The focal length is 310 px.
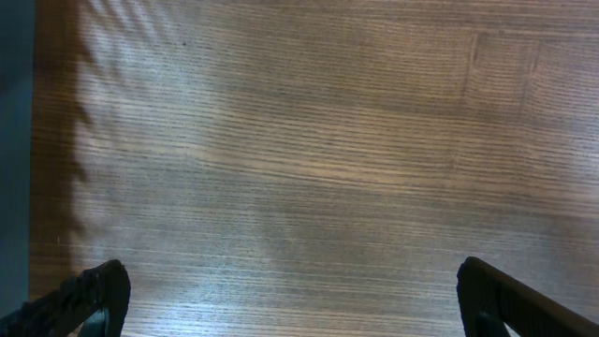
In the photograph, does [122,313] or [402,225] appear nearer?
[122,313]

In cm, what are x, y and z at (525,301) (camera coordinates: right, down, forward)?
(5.1, 3.0, 6.8)

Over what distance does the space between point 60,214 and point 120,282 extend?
0.153 m

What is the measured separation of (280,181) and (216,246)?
0.061 meters

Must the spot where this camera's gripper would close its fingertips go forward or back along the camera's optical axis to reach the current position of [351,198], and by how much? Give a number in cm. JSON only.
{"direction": "forward", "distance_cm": 9.7}

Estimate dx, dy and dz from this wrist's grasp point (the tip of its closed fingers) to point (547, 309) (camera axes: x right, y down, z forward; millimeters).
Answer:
(54, -4, -31)

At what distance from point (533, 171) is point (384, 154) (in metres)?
0.095

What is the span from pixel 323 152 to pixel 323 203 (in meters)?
0.033

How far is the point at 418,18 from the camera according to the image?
0.585ft

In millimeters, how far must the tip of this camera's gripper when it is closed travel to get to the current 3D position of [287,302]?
121

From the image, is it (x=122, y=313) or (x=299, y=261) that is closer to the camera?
(x=122, y=313)

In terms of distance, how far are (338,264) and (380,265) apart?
0.027 meters

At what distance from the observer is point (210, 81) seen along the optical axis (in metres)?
0.185

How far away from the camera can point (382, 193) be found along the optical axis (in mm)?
192

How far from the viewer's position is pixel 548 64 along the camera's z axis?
181 mm

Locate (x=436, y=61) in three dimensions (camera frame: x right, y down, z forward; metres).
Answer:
(0.082, -0.065, 0.181)

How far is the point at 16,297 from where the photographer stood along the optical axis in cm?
20.0

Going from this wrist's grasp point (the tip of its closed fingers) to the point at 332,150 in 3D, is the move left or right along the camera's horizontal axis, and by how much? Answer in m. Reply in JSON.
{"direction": "right", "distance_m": 0.021}

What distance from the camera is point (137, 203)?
0.195 m

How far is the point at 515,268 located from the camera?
197 mm

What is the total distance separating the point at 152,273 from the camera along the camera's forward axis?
0.662 feet

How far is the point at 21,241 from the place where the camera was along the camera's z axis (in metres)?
0.197

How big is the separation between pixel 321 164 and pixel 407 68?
7.7cm

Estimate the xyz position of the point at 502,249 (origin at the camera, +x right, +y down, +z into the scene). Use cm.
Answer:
(13.1, 5.2, 19.5)

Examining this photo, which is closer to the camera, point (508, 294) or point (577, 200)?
point (508, 294)
